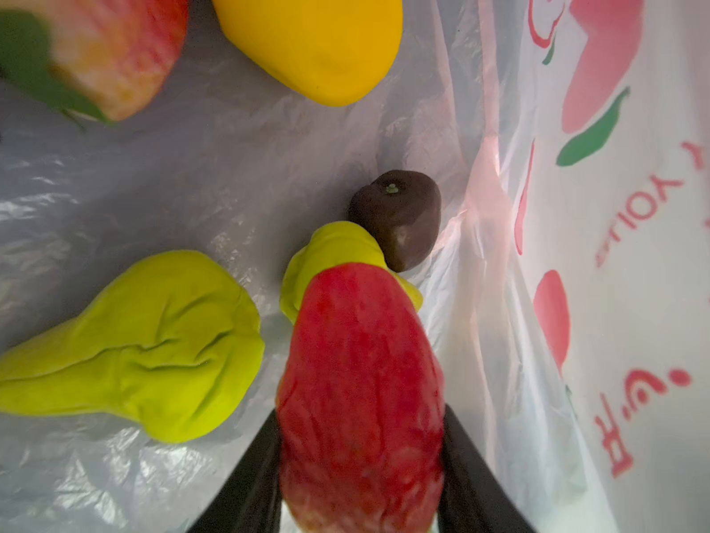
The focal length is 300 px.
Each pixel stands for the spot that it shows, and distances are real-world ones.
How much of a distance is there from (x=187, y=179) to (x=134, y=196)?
0.069ft

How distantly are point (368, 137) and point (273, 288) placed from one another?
106 millimetres

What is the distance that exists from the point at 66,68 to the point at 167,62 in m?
0.026

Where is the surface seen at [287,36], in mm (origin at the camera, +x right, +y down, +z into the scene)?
(-23, -73, 100)

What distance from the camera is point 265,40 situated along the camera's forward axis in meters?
0.102

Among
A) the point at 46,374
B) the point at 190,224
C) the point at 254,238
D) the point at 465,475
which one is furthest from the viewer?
the point at 254,238

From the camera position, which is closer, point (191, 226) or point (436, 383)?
point (436, 383)

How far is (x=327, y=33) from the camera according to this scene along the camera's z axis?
0.103m

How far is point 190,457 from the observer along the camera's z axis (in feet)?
0.591

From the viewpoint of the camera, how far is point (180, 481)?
181 mm

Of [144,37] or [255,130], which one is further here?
[255,130]

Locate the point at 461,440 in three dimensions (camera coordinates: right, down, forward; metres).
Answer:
(0.028, 0.042, 0.078)

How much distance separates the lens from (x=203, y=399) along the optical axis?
0.363 feet

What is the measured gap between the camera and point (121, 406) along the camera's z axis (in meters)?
0.101

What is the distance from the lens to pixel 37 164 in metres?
0.100

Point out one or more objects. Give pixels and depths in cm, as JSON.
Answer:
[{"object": "green pear", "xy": [141, 341], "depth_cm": 9.8}, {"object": "wrinkled red fruit", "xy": [360, 359], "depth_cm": 7.8}, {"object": "lemon", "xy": [316, 46], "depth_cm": 10.4}, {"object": "apple", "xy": [117, 55], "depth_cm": 7.6}, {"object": "dark avocado", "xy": [399, 217], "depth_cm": 16.6}]

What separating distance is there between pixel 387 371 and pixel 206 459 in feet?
0.572

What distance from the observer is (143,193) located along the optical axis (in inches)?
4.82
